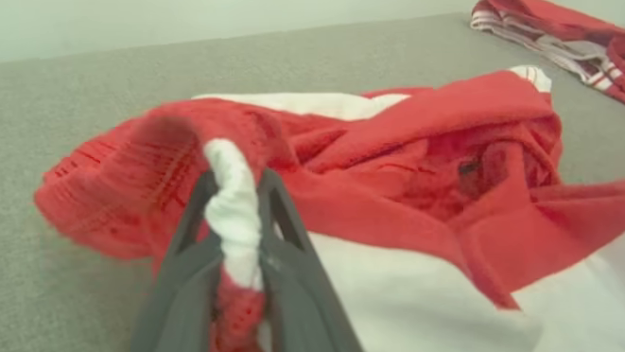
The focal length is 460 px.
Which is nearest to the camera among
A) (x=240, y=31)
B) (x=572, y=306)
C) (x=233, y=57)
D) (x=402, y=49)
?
(x=572, y=306)

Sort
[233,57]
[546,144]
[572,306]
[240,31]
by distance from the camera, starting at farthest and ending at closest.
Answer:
[240,31], [233,57], [546,144], [572,306]

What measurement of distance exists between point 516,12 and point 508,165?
13.20 inches

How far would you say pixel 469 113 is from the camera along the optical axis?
248mm

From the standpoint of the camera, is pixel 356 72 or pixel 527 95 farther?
pixel 356 72

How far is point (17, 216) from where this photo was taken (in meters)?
0.192

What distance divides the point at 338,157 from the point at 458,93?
0.307ft

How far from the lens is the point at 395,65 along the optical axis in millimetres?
407

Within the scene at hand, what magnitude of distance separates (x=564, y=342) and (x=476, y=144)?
107mm

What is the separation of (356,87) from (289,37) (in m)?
0.111

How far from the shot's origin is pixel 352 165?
0.218 m

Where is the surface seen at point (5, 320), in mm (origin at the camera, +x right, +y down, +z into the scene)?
(-117, 56, 157)

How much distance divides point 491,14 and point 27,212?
1.695 ft

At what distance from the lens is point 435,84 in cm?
39.2

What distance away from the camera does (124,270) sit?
186 millimetres

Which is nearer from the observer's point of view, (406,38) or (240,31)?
(406,38)

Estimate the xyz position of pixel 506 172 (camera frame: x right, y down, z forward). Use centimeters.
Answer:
(9.5, -0.2, 24.9)

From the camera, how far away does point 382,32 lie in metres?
0.483

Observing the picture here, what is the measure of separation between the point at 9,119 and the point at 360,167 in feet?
0.678

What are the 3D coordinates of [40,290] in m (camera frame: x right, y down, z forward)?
(-0.110, 0.047, 0.169)

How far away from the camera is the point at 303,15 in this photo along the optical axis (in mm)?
667

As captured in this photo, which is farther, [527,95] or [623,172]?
[623,172]

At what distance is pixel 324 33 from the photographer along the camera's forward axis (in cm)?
45.4
